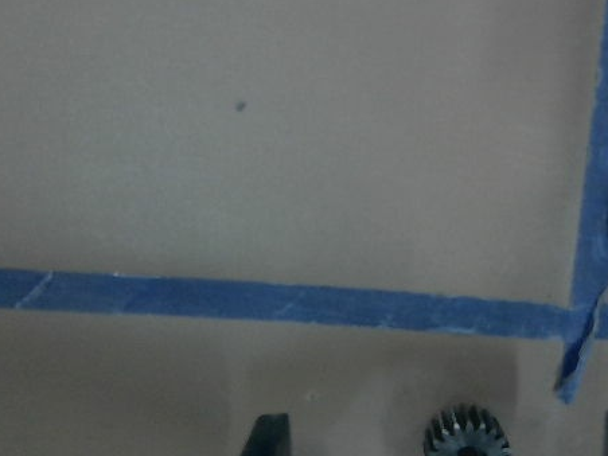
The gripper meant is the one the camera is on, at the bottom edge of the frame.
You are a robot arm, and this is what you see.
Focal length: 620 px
**Sideways adjustment for the small black toothed gear?**
right: 0.5 cm

**Along the viewing direction, how far away is the small black toothed gear?**
~15.9 cm

